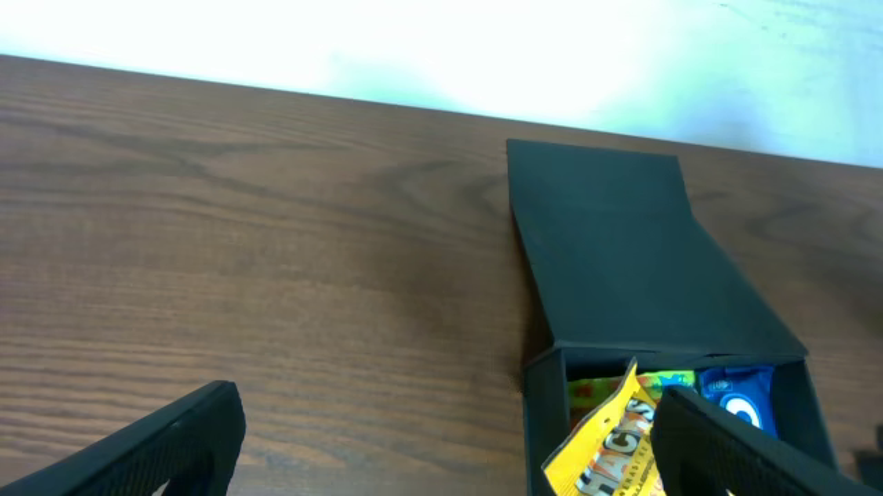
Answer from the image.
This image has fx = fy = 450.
the yellow packet at (602, 463) lateral offset from the jaws = 9.9 cm right
the lid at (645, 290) left/right of gripper = Right
required lateral move for the blue packet at (734, 386) = Right
remaining stroke from the fingertips to the yellow packet at (602, 463) = 12.2 cm
